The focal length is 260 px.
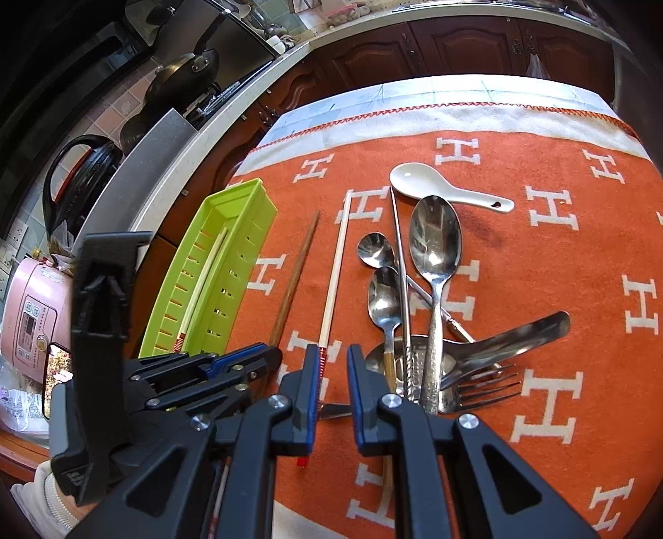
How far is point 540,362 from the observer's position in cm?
11.1

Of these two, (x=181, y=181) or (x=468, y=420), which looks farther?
(x=181, y=181)

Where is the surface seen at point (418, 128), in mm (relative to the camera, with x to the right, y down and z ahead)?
(102, -186, 245)

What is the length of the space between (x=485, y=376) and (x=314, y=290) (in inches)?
5.77

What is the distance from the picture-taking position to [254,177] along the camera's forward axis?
36.4 cm

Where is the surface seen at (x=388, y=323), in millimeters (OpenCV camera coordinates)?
(37, 25, 166)

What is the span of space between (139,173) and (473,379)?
55.4cm

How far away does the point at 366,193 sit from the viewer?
234 millimetres

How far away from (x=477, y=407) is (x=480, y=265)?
0.313 feet

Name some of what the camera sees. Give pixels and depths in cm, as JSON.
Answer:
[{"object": "fork", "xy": [485, 384], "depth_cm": 12.3}]

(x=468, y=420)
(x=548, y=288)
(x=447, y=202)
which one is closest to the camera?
(x=468, y=420)

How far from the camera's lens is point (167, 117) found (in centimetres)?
34.9

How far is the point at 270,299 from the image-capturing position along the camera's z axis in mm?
233

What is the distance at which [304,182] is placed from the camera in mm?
291

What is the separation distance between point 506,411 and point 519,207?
15.1 centimetres

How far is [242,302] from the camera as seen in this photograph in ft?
0.821

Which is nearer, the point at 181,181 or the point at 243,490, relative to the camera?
the point at 243,490

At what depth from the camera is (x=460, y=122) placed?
221 mm
